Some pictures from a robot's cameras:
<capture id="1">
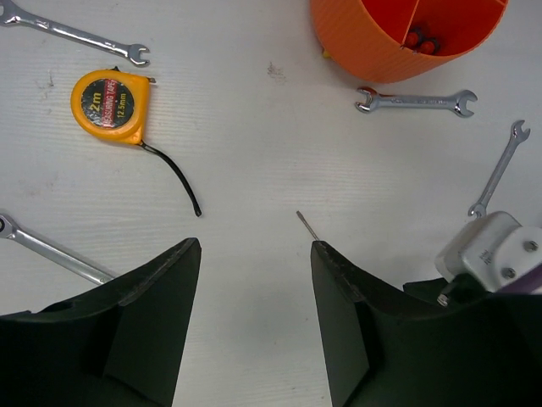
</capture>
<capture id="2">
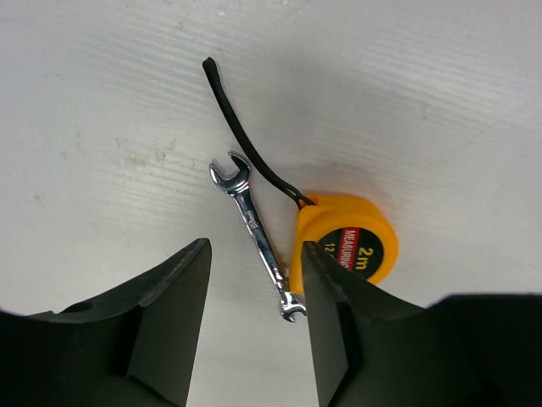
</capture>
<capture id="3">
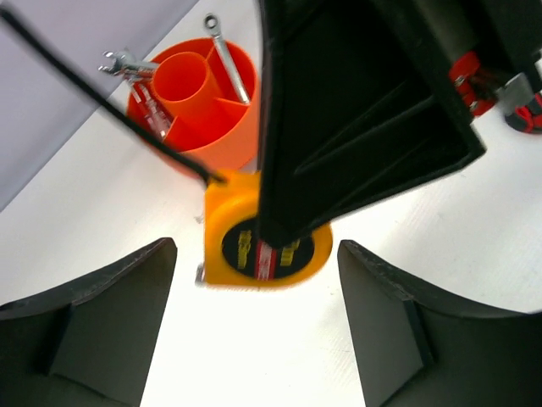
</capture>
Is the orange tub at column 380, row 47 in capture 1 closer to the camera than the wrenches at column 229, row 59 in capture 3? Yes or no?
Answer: Yes
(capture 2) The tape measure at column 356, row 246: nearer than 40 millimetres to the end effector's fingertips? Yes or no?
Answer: No
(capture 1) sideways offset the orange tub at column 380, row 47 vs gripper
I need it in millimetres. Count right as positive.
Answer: 91
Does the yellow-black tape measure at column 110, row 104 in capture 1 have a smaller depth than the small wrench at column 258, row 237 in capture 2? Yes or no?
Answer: No
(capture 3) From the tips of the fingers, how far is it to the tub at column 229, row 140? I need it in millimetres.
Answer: 211
